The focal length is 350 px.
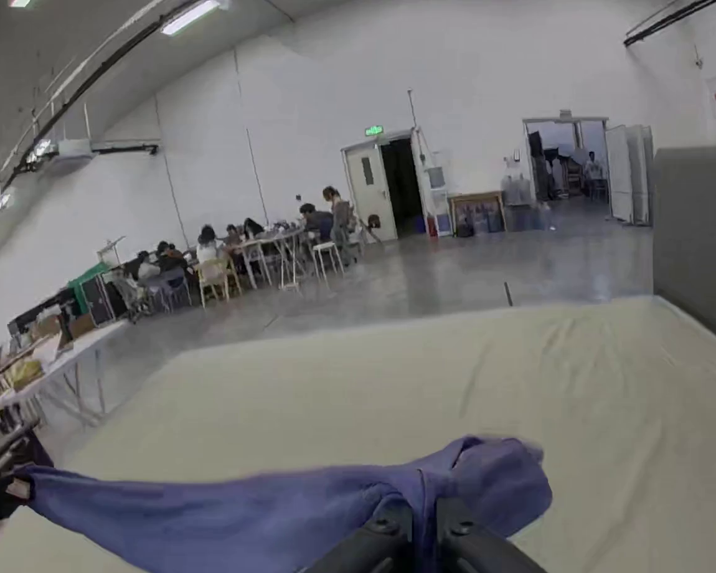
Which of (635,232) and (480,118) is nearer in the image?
(635,232)

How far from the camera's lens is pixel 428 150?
6.667m

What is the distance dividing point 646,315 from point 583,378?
427 millimetres

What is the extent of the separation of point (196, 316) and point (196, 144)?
16.146 feet

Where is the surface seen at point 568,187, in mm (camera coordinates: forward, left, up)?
(6746, -4446, 2381)

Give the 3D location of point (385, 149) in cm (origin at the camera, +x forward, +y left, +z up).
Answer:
(706.8, -48.1, 285.0)

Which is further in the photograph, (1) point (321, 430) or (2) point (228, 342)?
(2) point (228, 342)

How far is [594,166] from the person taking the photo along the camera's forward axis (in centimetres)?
635.9

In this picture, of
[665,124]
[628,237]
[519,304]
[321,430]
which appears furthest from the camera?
[665,124]

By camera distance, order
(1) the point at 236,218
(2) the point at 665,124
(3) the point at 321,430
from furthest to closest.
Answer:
(1) the point at 236,218, (2) the point at 665,124, (3) the point at 321,430

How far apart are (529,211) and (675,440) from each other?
19.956 feet

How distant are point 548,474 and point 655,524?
180 mm

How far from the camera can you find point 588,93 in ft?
17.883

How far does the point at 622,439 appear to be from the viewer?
0.420 m

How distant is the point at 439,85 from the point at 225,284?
533.0 centimetres

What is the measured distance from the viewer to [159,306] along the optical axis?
21.019 ft

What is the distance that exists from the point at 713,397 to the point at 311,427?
83.6 centimetres

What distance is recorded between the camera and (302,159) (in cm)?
733.4

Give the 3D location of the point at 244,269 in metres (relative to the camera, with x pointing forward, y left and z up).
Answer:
(6.203, 2.011, 0.341)

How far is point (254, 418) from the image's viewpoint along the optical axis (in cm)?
80.4

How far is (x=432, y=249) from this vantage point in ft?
18.350

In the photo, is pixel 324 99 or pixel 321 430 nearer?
pixel 321 430

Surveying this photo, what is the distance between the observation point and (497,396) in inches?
25.23
